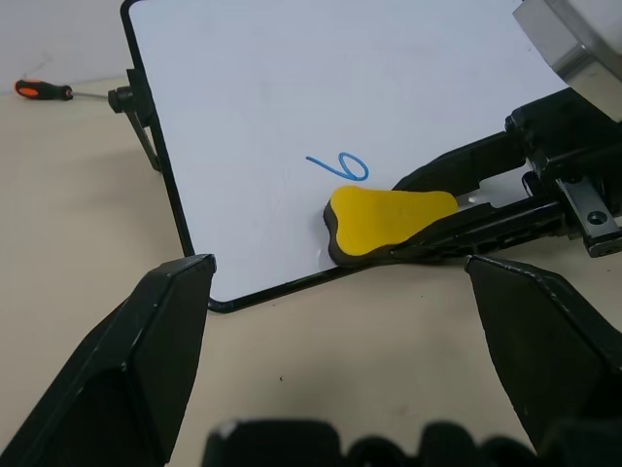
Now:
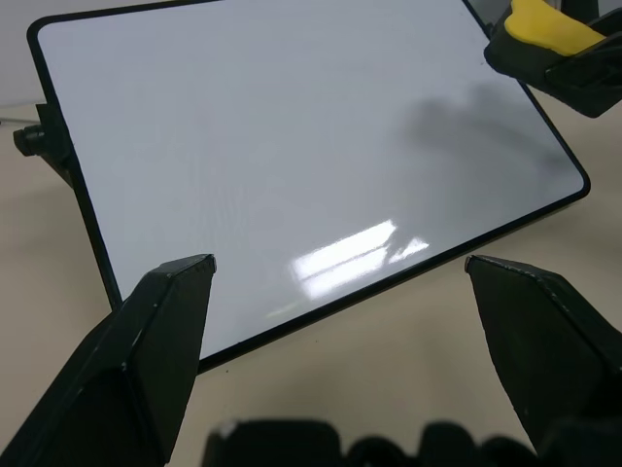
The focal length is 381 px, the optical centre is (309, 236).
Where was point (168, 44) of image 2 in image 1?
[239, 22]
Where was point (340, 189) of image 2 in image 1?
[387, 160]
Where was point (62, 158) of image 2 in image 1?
[146, 115]
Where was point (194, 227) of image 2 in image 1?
[256, 183]
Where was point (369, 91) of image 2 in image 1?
[419, 74]
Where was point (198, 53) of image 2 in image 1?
[265, 31]
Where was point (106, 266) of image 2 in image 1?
[179, 211]
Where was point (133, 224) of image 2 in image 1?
[203, 177]
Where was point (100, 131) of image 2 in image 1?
[178, 96]
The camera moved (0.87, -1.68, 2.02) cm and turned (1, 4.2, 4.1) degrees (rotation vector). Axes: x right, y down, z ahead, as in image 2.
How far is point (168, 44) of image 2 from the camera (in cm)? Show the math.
In image 1: (239, 22)
Lens distortion: small
Corrected for the turn = (239, 22) rotated by (-1, -4.2, -4.1) degrees = (195, 34)
Parallax in x = 195 − 168 = 27 px
Pixels from centre = 195 − 309 = -114 px
Depth = (focal length × move right − pixels from centre × move ahead) ÷ parallax = (381 × 0.87 − (-114) × 2.02) ÷ 27 = (331.47 − (-230.28)) ÷ 27 = 561.75 ÷ 27 = 20.8 cm
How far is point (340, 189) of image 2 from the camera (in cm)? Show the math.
In image 1: (387, 160)
Lens distortion: small
Corrected for the turn = (387, 160) rotated by (-1, -4.2, -4.1) degrees = (353, 163)
Parallax in y = 163 − 189 = -26 px
Pixels from centre = 163 − 236 = -73 px
Depth = (focal length × move down − pixels from centre × move ahead) ÷ parallax = (381 × (-1.68) − (-73) × 2.02) ÷ (-26) = (-640.08 − (-147.46)) ÷ (-26) = -492.62 ÷ (-26) = 18.9 cm
